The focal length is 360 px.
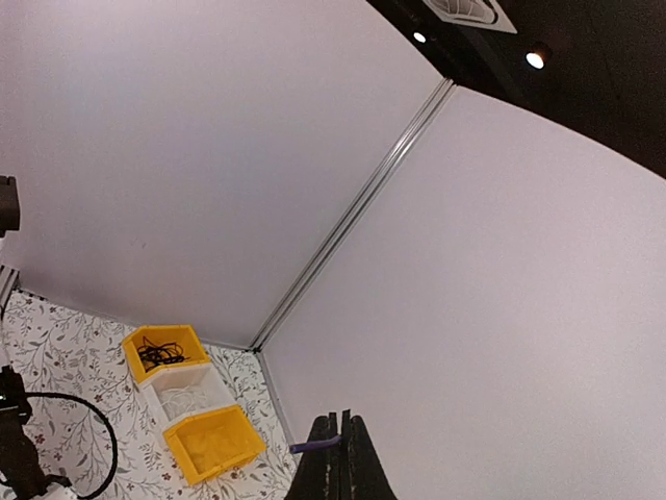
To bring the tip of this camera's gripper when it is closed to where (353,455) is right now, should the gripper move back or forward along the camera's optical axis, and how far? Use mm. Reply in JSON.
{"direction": "back", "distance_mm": 23}

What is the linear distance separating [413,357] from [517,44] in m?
3.01

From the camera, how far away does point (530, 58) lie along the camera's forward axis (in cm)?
220.5

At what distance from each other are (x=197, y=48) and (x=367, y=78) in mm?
378

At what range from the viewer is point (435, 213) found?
74.3 cm

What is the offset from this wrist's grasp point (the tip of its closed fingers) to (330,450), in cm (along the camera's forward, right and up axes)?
(-2.0, -0.2, 0.5)

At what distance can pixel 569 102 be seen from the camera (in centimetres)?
250.7

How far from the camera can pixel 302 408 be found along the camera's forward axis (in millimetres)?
837

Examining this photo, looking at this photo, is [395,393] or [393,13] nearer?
[395,393]

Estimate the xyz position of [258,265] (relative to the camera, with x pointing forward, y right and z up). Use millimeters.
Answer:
(915, -198, -46)

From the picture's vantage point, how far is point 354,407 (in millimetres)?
723

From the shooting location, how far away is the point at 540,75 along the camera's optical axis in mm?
2529

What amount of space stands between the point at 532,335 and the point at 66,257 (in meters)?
0.98

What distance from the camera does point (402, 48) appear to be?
0.73m

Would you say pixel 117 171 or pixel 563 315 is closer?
pixel 563 315

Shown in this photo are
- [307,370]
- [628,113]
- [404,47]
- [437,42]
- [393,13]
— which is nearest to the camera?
[404,47]

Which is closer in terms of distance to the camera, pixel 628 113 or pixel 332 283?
pixel 332 283

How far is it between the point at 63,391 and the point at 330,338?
2.043 ft

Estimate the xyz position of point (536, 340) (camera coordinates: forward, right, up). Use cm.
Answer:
(49.9, 32.8, -15.0)

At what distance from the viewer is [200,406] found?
28.28 inches

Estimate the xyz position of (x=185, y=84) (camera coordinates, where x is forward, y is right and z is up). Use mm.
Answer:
(604, -291, 318)

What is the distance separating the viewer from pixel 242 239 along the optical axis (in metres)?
0.85

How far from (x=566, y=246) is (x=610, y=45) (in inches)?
99.96

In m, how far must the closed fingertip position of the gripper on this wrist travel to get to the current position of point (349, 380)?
0.71

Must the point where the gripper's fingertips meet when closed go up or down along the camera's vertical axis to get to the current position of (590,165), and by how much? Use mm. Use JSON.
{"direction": "up", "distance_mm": 198}

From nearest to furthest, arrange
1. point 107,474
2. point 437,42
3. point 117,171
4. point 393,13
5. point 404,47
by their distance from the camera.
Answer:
point 107,474
point 117,171
point 404,47
point 393,13
point 437,42

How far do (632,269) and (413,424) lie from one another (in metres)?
0.47
